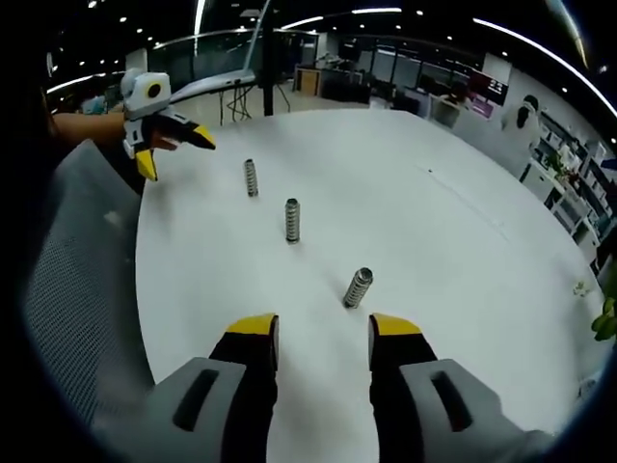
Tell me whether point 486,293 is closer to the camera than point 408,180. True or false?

True.

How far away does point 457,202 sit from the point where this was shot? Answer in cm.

34.9 centimeters.

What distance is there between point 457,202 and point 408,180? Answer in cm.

11.8 centimeters.

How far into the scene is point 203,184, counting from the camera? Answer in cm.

32.3 centimeters.

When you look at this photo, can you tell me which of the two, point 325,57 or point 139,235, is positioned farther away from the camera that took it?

Point 325,57.

